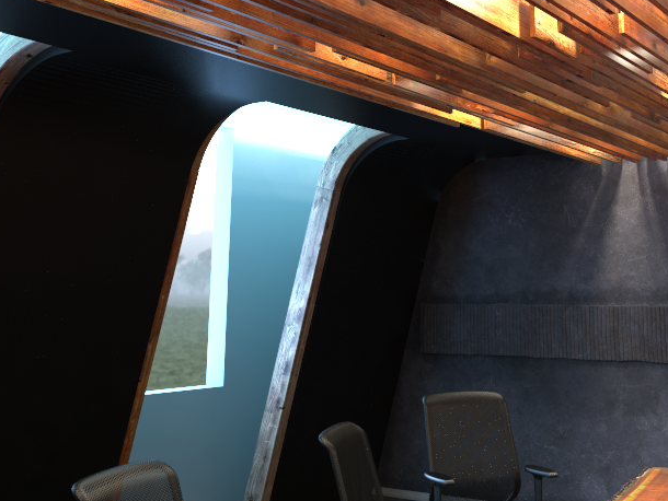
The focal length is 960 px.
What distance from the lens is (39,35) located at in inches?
183

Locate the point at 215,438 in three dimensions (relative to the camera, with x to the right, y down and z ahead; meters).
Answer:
(-0.98, 1.53, 8.51)

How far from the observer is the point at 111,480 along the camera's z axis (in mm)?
3430

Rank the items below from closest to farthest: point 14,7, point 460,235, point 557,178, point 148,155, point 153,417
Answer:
1. point 14,7
2. point 148,155
3. point 153,417
4. point 557,178
5. point 460,235

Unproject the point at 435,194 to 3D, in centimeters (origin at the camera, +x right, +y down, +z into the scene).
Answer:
(96, -53, 911)

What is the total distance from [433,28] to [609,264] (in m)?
4.47

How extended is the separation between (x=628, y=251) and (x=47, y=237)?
4.74m

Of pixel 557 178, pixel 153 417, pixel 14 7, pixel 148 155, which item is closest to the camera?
pixel 14 7

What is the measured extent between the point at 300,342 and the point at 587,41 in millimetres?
4452

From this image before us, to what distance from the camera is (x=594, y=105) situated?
572 centimetres

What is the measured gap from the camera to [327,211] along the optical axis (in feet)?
26.0

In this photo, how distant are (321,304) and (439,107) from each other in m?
2.80

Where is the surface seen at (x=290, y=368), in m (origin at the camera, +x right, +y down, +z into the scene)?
(-0.34, 0.92, 8.06)

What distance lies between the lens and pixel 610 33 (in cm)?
405

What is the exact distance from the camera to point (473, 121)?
20.9 feet

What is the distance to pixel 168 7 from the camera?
3.73 meters

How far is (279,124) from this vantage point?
9219 millimetres

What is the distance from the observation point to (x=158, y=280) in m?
6.59

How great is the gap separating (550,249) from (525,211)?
16.4 inches

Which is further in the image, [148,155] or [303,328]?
[303,328]

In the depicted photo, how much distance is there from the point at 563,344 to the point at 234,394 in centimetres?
286

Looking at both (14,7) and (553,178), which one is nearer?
(14,7)
